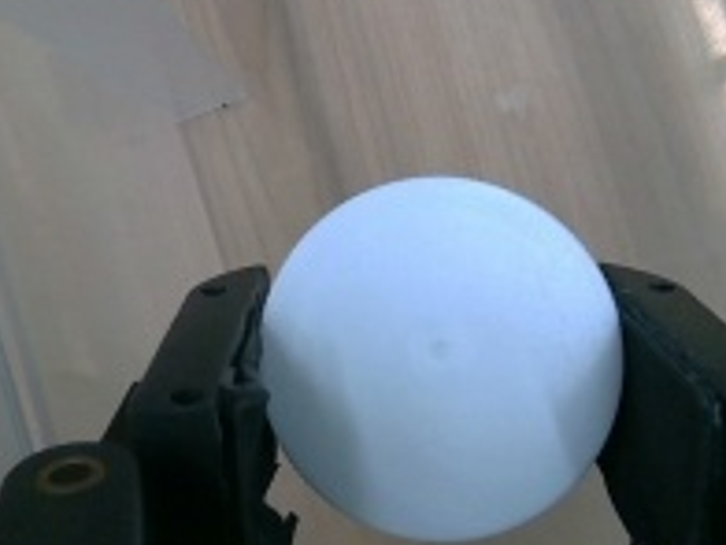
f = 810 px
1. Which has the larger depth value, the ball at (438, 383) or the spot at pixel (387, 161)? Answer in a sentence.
Of the ball at (438, 383) and the spot at pixel (387, 161), the camera is farther from the spot at pixel (387, 161).
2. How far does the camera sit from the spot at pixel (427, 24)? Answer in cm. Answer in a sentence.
Measured from the camera, the spot at pixel (427, 24) is 16.9 centimetres away.
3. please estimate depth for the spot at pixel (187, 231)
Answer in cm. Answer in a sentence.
Measured from the camera, the spot at pixel (187, 231) is 17.3 centimetres away.
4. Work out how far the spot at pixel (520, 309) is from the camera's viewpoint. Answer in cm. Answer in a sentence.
Looking through the camera, the spot at pixel (520, 309) is about 7.9 centimetres away.
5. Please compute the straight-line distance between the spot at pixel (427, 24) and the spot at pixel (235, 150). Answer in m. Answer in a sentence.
The distance from the spot at pixel (427, 24) to the spot at pixel (235, 150) is 0.049 metres.
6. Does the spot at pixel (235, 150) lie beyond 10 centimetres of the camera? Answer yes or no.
Yes.
